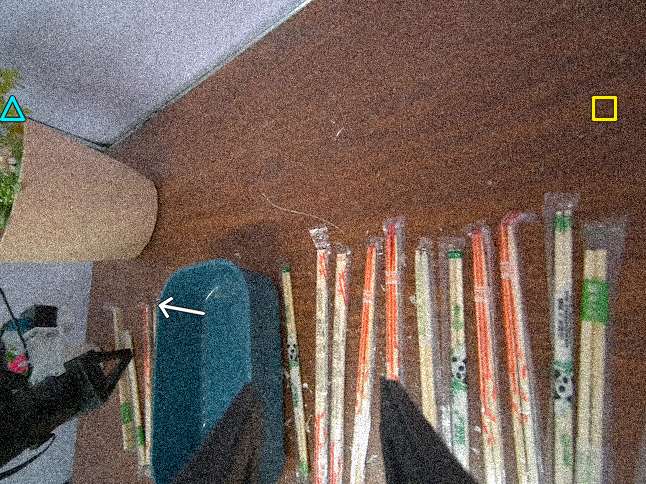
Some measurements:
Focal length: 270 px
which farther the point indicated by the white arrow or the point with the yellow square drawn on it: point indicated by the white arrow
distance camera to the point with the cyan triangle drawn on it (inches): 14
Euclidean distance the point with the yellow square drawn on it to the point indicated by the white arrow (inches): 19
